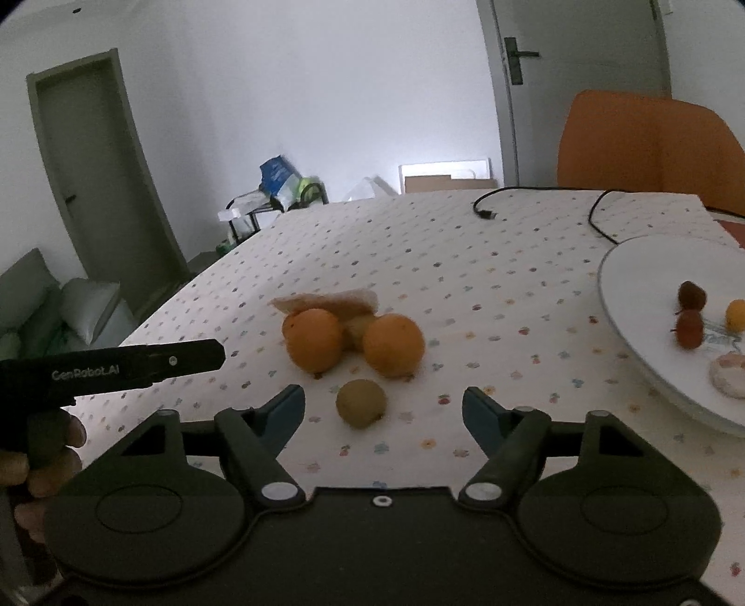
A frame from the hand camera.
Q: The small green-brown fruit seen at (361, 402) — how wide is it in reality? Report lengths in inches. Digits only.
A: 1.1
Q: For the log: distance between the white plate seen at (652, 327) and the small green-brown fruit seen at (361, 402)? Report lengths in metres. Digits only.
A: 0.196
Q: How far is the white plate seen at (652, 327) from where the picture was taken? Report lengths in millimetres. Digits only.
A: 182
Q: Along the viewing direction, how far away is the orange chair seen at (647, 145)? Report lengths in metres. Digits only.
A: 0.477
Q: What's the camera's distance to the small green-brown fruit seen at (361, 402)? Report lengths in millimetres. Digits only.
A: 181
